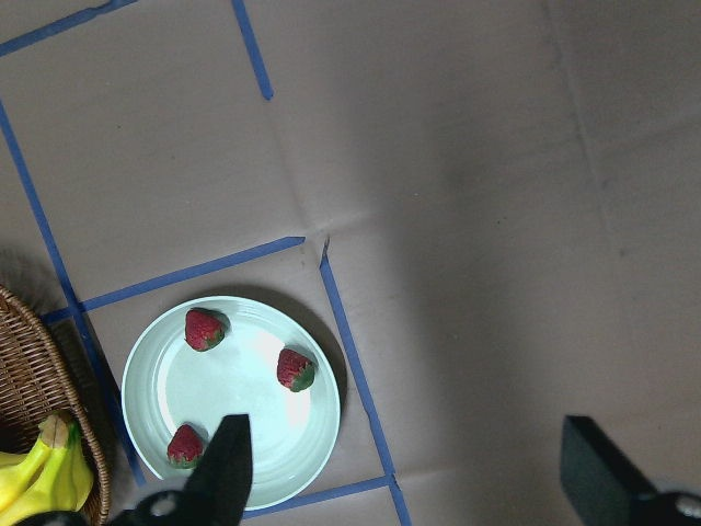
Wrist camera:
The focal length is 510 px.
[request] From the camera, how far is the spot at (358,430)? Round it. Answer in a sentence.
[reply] From the lens, the spot at (358,430) is about 47 cm away.
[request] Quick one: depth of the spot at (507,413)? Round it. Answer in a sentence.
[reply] The distance from the camera to the spot at (507,413) comes out to 45 cm.
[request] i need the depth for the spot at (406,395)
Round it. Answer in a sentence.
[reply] By my estimate, the spot at (406,395) is 46 cm from the camera.
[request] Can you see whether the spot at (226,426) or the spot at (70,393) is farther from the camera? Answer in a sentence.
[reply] When the spot at (226,426) and the spot at (70,393) are compared by camera distance, the farther is the spot at (70,393).
